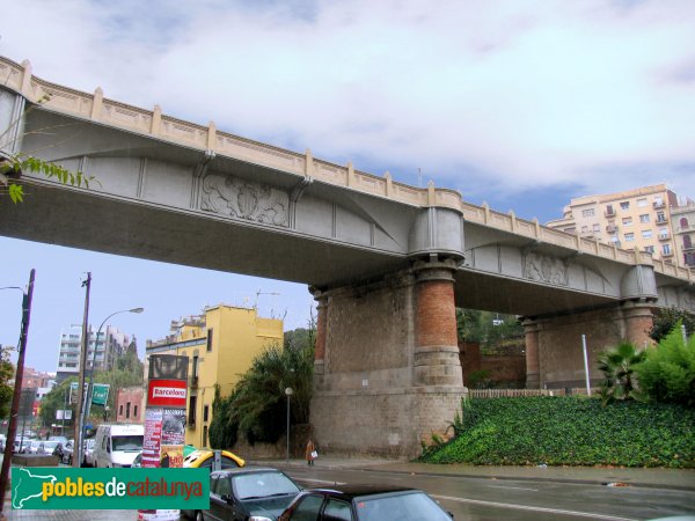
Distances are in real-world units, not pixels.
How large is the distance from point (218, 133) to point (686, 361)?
20619 mm

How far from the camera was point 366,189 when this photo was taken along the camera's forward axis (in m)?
26.9

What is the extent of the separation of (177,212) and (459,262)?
14.2 m

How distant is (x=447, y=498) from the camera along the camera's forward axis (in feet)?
48.2

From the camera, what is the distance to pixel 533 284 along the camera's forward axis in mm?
34719

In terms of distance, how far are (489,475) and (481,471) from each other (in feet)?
4.62

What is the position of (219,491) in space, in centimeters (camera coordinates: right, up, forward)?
(-227, -410, 1033)

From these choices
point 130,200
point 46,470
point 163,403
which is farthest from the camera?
point 130,200

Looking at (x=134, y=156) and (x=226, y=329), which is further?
(x=226, y=329)

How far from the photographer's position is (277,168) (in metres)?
23.9

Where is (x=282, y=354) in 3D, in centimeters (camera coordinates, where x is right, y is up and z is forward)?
(-434, -626, 3866)

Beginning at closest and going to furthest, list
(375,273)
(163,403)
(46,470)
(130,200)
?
(46,470) → (163,403) → (130,200) → (375,273)

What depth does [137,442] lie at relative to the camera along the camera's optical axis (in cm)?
2303

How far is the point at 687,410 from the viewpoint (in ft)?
75.6

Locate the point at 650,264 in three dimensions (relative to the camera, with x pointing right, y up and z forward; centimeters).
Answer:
(2156, -29, 4147)

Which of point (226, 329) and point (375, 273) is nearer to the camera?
point (375, 273)

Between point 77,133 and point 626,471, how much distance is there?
21215mm

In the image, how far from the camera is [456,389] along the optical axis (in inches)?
1079

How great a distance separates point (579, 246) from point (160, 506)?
115 ft

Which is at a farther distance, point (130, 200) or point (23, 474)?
point (130, 200)

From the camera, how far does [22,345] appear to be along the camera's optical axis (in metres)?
15.4

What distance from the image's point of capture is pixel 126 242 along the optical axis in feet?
86.0

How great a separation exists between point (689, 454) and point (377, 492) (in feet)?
61.3
